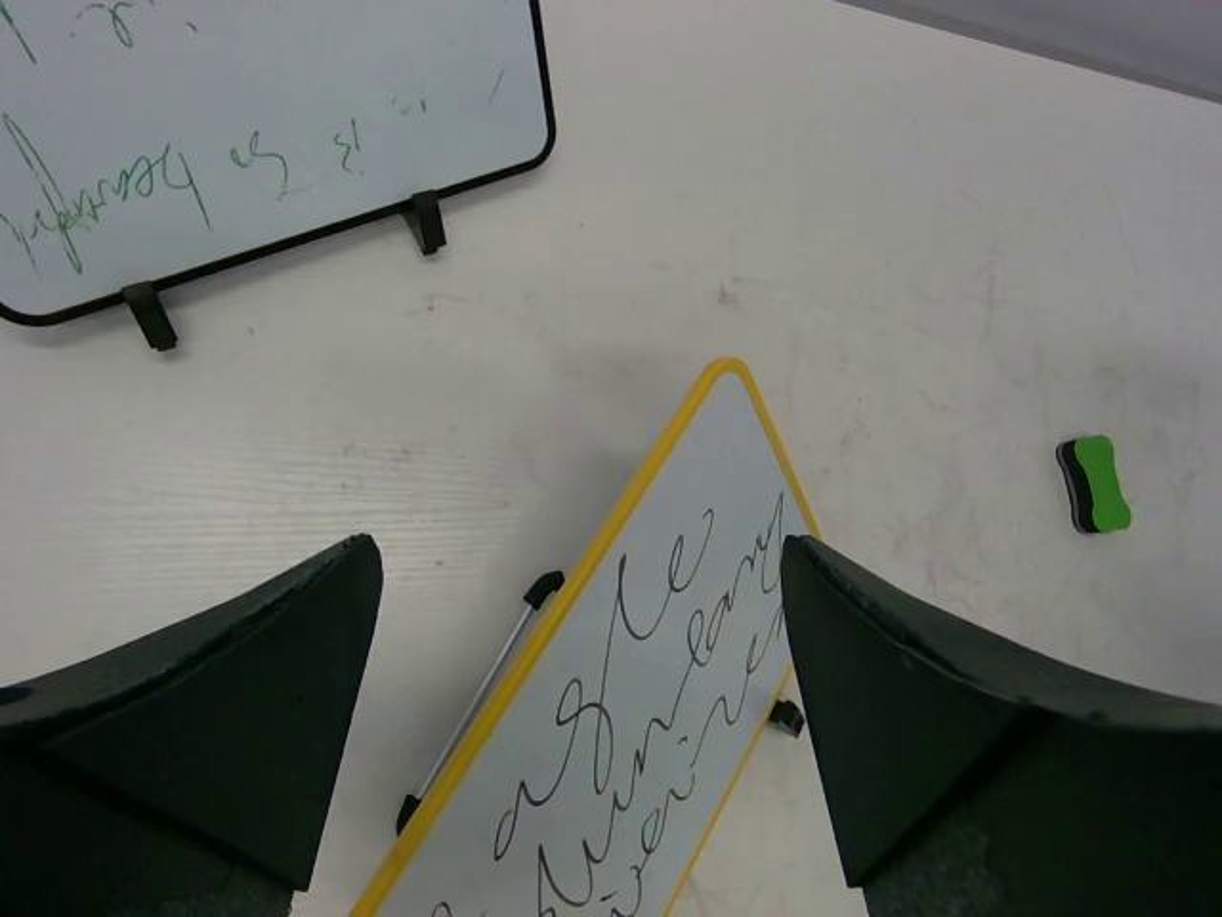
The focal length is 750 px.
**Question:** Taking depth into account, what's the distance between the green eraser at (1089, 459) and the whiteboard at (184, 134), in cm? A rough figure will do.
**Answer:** 61

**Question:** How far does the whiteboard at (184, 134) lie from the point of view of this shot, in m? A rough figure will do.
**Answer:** 0.34

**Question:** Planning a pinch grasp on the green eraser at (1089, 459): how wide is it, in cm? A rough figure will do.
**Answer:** 3

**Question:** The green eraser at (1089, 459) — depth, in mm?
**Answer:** 552

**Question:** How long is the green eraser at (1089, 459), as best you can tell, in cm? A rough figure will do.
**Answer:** 7

